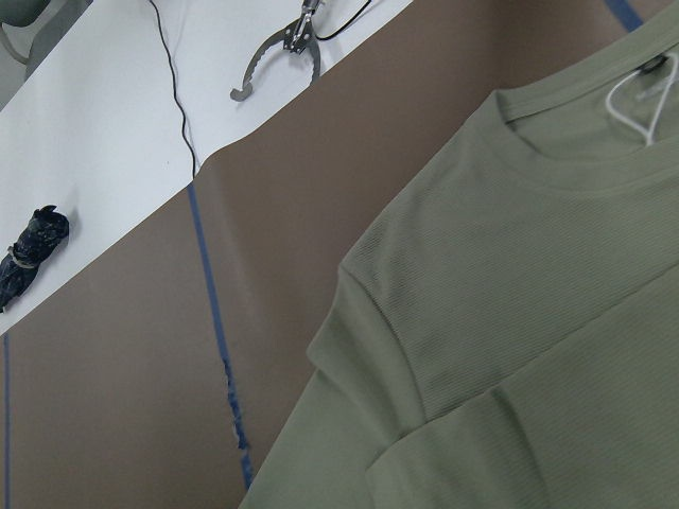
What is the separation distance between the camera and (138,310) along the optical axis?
53.6cm

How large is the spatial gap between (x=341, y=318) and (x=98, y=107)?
0.764m

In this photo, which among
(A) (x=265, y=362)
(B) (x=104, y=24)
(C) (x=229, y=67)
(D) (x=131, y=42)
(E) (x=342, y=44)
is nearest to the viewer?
(A) (x=265, y=362)

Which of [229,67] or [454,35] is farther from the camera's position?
[229,67]

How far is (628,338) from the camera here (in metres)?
0.277

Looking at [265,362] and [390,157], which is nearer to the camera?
[390,157]

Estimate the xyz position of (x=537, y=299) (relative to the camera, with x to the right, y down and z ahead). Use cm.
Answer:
(12.4, 2.9, 31.0)

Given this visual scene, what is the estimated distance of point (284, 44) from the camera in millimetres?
623

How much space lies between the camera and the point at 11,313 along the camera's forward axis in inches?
36.08

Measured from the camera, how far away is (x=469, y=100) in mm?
367

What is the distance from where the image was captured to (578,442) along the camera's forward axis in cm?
28.0

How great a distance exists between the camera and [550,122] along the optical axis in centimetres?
32.8

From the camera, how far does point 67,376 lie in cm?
58.6

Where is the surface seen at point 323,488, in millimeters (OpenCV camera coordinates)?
(-13, 174, 363)

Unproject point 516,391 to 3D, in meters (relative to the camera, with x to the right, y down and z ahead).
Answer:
(0.109, 0.086, 0.304)

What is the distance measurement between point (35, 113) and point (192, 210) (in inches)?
30.69

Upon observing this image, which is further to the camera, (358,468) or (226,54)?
(226,54)

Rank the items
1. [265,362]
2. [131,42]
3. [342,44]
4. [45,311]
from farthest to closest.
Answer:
[131,42]
[45,311]
[342,44]
[265,362]

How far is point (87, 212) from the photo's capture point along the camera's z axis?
0.842 metres

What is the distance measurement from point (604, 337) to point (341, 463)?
0.655ft

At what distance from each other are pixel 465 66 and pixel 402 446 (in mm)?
283

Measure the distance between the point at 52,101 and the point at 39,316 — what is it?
1.914 ft

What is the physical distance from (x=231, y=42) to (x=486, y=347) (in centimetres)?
60.5
